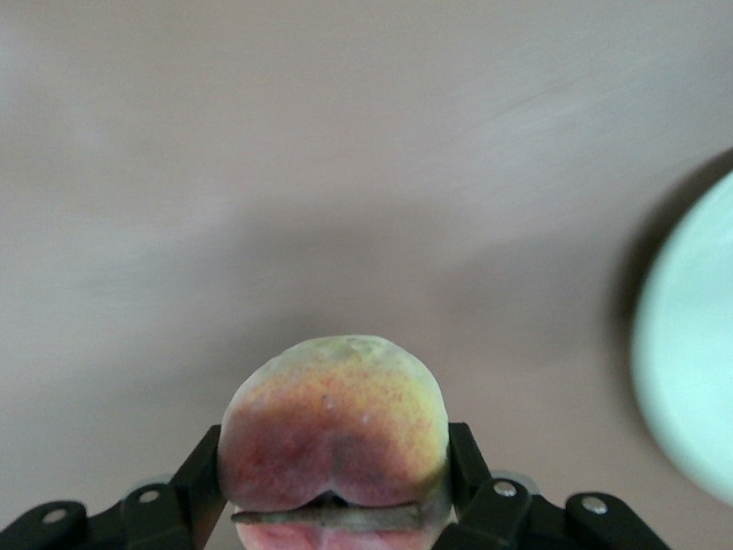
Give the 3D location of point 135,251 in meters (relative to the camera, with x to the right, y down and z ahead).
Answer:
(-0.150, -0.016, 0.284)

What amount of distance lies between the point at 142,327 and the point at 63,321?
0.187ft

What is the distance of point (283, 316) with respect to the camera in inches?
11.08

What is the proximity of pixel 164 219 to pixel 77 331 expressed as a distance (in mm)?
102

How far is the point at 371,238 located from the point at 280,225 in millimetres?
57

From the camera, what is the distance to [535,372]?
0.891 feet

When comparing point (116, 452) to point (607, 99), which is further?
point (116, 452)

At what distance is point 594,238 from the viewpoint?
0.254 metres

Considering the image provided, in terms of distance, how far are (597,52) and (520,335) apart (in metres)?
0.163

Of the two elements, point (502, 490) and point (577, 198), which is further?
point (577, 198)

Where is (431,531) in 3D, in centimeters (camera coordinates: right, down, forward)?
(1.8, 7.2, 12.5)

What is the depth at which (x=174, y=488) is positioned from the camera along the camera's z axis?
115 millimetres

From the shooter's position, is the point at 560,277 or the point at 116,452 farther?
the point at 116,452

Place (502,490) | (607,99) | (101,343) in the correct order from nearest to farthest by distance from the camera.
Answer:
(502,490), (607,99), (101,343)

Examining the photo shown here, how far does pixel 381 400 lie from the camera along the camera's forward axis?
12.9 cm

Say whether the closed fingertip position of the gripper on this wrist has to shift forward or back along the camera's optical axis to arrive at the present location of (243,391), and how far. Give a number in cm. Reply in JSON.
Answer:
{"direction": "back", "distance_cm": 2.6}

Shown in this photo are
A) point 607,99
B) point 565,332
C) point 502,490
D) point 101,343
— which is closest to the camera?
point 502,490

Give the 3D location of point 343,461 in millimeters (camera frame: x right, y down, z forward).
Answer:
(-7, 52, 124)

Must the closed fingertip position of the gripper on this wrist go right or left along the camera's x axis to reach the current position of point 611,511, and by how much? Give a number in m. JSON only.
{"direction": "right", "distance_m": 0.064}

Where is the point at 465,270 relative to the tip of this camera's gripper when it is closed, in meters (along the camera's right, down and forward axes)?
(0.068, -0.063, 0.101)

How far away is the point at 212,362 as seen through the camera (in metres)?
0.292

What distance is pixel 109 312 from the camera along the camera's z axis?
0.961 ft

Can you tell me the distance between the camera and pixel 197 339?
0.951 feet

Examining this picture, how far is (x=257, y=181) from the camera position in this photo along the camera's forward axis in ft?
0.879

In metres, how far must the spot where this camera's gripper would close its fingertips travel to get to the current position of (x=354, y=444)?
0.042

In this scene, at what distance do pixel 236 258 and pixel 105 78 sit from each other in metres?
0.134

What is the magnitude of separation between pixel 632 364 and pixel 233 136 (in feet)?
0.907
